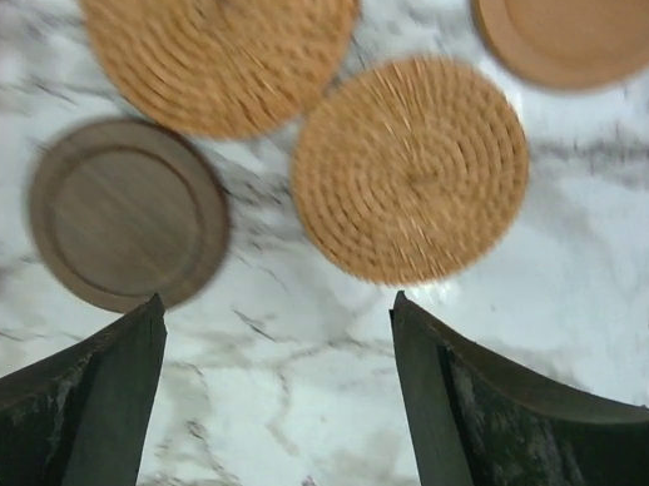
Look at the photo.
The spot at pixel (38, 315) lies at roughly 0.231 m from the camera.
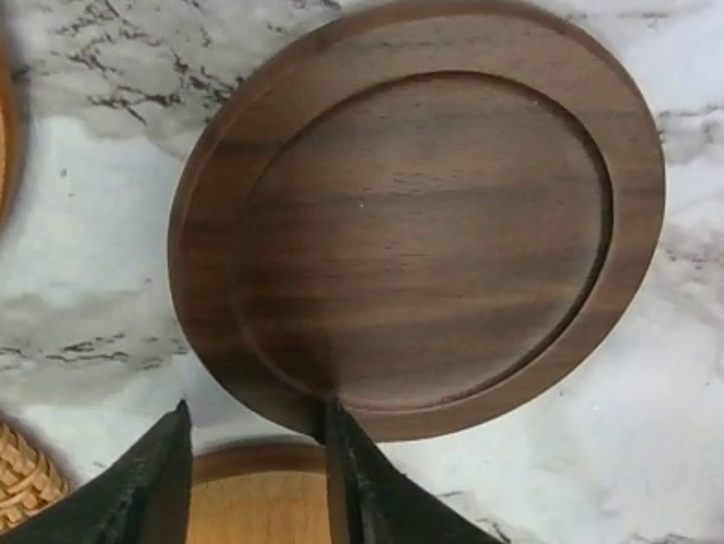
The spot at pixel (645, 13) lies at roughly 0.124 m from the camera.
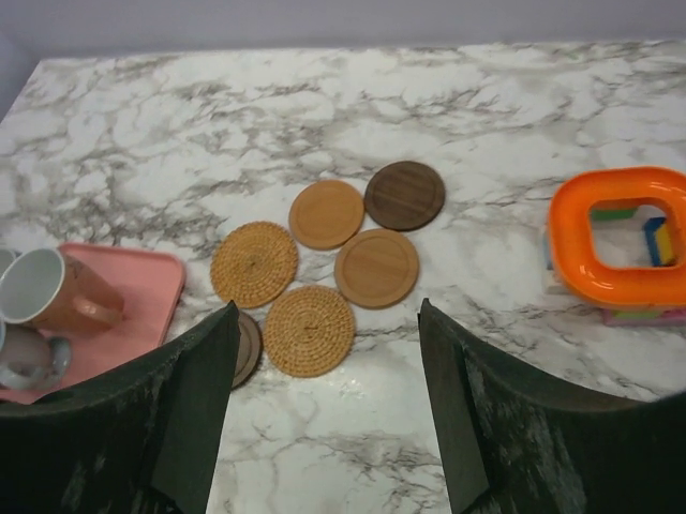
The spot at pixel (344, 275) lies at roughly 0.450 m from the camera.
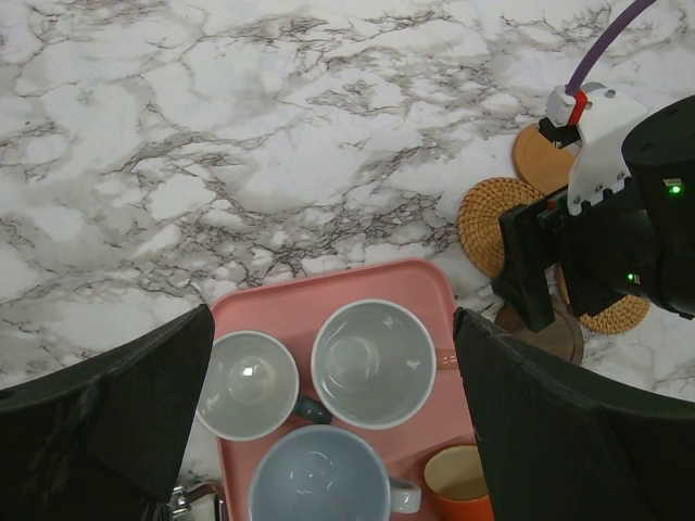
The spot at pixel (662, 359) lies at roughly 0.412 m from the camera.
